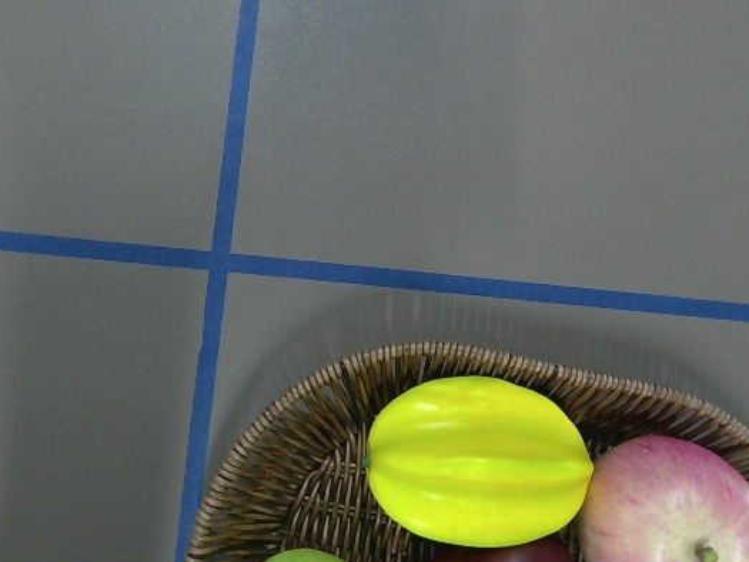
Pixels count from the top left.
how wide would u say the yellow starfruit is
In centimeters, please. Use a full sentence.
In reality, the yellow starfruit is 10.0 cm wide.

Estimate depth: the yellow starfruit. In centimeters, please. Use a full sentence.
The distance from the camera to the yellow starfruit is 28.6 cm.

